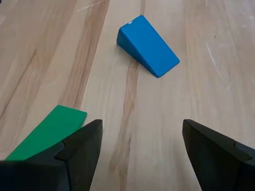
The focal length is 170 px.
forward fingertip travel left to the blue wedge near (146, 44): 7 centimetres
